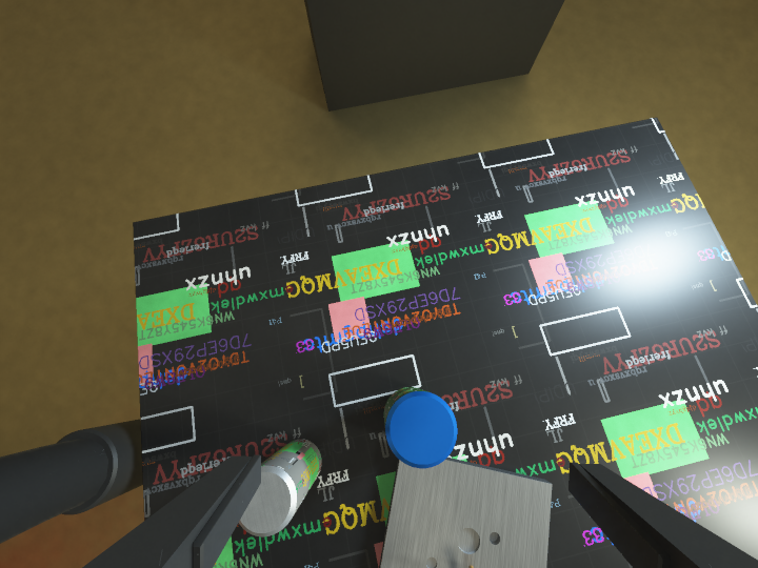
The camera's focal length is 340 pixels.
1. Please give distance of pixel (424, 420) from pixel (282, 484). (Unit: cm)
approx. 13 centimeters
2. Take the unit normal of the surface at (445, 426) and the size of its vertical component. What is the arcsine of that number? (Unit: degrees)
approx. 90 deg
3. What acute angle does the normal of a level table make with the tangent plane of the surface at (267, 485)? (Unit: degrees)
approx. 90 deg
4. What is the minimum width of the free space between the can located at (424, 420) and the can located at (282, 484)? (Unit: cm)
approx. 9 centimeters
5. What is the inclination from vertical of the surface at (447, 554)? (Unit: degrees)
approx. 90 deg
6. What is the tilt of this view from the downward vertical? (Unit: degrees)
approx. 15 deg
